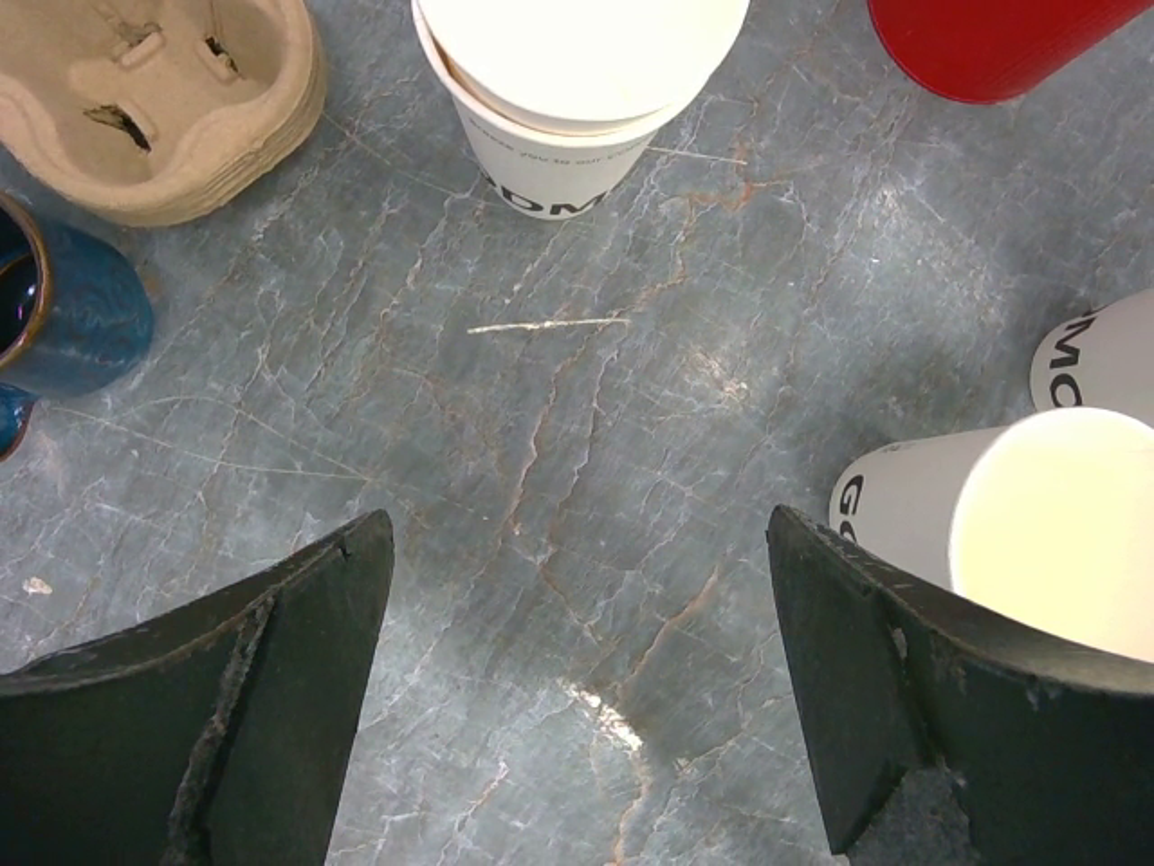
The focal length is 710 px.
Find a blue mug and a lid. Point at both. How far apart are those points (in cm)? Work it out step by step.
Blue mug: pixel (74, 302), depth ≈ 22.1 cm
Lid: pixel (599, 62), depth ≈ 18.3 cm
Gap in the image plane ≈ 17.4 cm
Depth gap = 22.1 − 18.3 = 3.8 cm
Total distance = √(gap in the image plane² + depth gap²) = √(17.4² + 3.8²) = 17.8 cm
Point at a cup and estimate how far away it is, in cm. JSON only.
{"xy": [1095, 359], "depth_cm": 29.4}
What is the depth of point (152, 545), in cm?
28.7
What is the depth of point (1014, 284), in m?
0.330
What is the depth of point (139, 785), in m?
0.066
